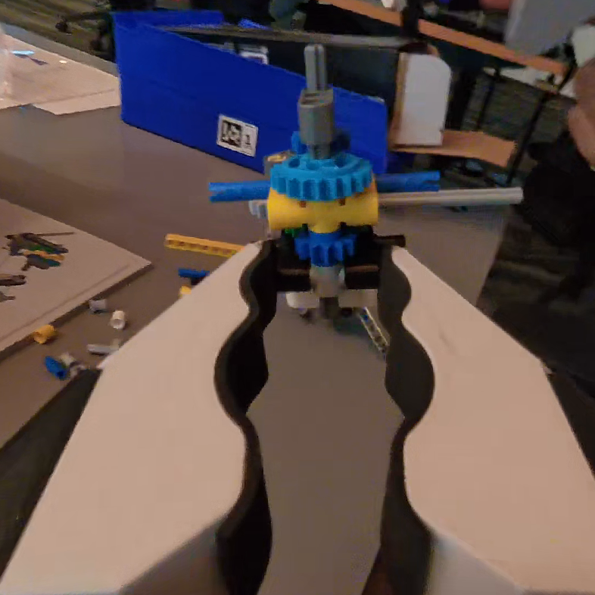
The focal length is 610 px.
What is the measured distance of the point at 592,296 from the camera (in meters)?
2.23

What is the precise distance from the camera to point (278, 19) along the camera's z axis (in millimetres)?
4644

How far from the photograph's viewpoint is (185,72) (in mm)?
580

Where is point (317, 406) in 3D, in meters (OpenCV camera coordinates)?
(0.012, 0.059, 0.323)

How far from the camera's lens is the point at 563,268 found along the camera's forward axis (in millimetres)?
2352

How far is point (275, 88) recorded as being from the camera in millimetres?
550

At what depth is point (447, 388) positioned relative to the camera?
9.0 centimetres

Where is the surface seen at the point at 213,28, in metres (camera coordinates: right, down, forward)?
(-0.084, -0.278, 0.646)

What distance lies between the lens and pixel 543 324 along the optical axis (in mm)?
459

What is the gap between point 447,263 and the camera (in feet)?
1.69

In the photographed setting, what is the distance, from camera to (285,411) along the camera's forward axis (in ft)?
1.03
